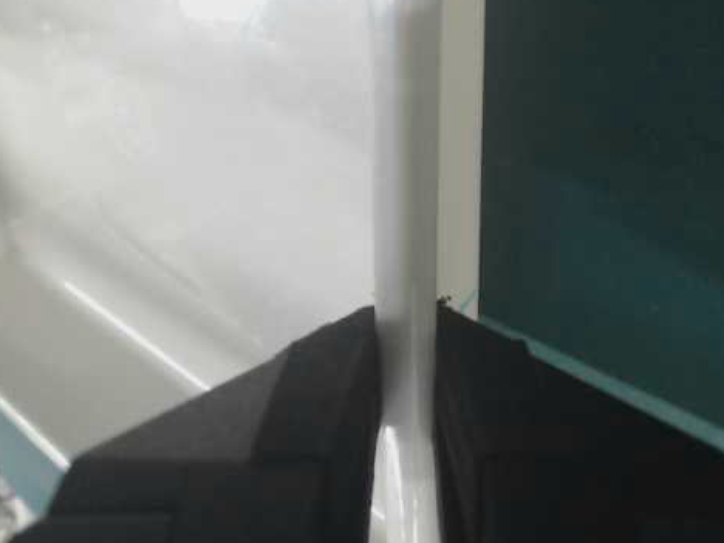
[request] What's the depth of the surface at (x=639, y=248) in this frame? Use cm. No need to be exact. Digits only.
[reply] 20
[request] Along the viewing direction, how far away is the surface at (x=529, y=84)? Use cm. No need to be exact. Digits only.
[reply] 21
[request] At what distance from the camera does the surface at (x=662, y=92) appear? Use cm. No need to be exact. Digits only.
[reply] 19
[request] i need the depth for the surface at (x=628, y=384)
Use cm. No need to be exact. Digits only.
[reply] 22
